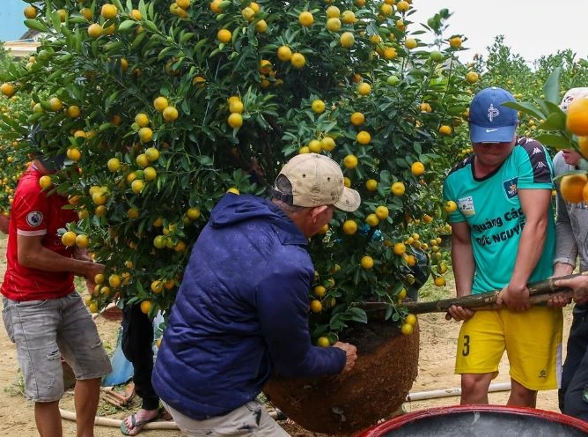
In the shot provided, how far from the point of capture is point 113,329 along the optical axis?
679 centimetres

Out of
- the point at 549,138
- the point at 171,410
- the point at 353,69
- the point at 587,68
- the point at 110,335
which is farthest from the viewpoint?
the point at 587,68

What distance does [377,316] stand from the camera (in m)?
3.41

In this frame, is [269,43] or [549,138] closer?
[549,138]

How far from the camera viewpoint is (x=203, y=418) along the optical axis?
2.53 meters

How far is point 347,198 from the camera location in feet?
8.86

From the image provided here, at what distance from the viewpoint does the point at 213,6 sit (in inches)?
107

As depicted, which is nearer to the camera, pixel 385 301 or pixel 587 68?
pixel 385 301

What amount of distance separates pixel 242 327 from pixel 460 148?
383 centimetres

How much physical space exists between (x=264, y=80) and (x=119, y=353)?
3130mm

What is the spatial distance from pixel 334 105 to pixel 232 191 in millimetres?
558

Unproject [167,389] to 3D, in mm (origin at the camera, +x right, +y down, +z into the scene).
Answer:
(-429, 583, 2577)

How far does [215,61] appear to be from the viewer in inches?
116

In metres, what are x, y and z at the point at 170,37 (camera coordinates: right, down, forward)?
(-0.45, -0.66, 2.71)

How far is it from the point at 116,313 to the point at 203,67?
4192mm

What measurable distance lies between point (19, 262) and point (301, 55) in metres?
1.77

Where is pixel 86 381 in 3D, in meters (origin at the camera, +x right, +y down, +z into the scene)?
(-1.09, 0.86, 3.98)

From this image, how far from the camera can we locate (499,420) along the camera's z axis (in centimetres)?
250

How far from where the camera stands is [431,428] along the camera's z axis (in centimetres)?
249

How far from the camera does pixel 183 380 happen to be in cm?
252

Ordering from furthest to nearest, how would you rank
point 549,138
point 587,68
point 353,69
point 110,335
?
point 587,68 → point 110,335 → point 353,69 → point 549,138

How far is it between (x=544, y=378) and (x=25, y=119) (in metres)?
2.51

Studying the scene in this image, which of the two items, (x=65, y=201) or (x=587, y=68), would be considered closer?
(x=65, y=201)
